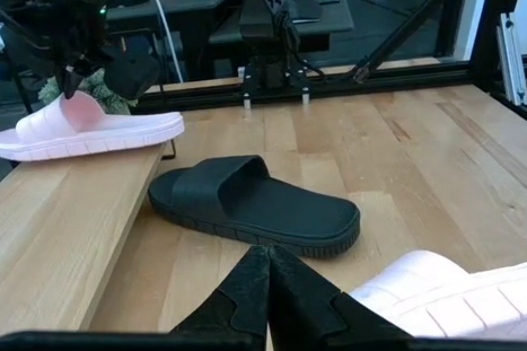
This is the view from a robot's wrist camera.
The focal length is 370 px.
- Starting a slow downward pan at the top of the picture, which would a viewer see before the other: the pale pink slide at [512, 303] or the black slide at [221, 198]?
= the black slide
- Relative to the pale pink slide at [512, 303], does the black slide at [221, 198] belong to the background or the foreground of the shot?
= the background
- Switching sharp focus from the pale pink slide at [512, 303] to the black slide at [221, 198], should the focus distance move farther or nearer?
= farther
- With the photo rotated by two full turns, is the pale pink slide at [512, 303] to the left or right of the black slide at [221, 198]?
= right
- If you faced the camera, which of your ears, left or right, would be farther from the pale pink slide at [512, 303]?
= right
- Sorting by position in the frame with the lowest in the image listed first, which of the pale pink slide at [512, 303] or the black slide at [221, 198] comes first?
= the pale pink slide
